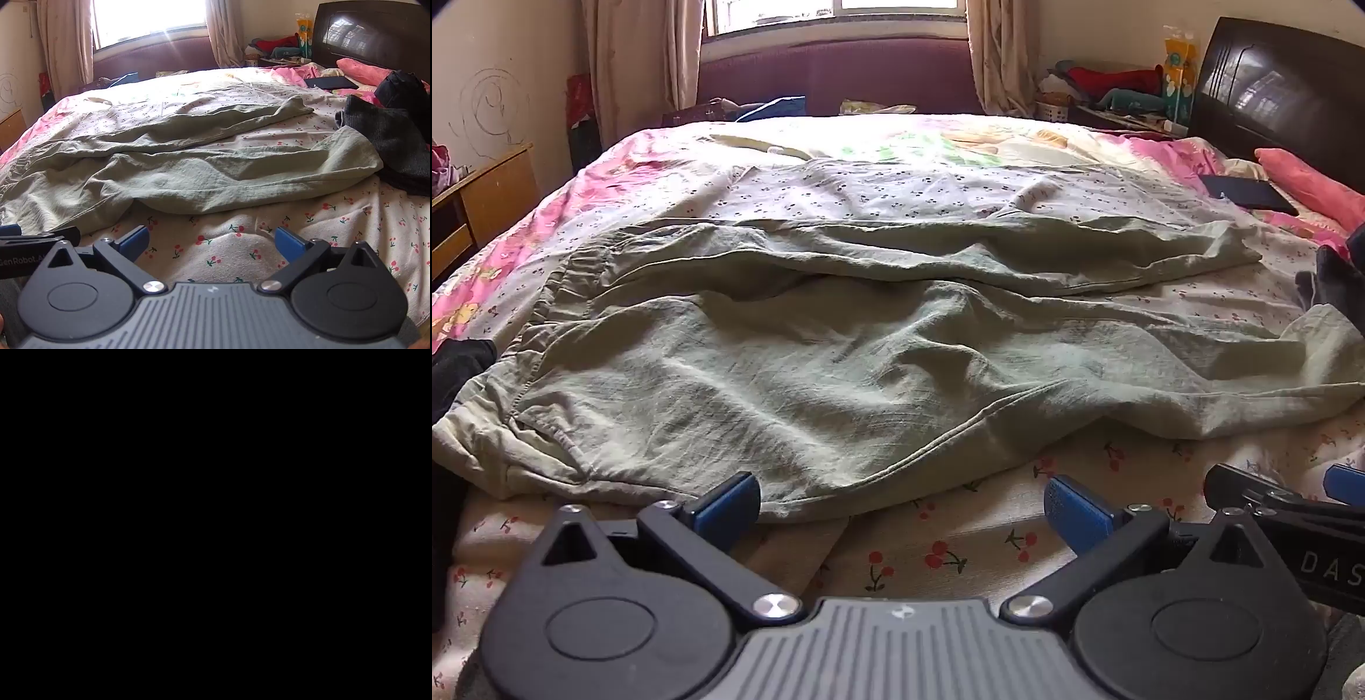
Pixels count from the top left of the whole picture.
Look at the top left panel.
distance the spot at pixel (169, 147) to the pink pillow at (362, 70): 75 cm.
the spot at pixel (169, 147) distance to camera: 34 cm.
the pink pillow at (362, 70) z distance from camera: 50 cm.
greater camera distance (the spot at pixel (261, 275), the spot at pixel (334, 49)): The spot at pixel (334, 49).
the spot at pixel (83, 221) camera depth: 20 cm.
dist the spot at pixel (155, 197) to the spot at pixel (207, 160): 11 cm.
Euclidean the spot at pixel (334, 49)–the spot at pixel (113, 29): 245 cm.
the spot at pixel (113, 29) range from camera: 175 cm.
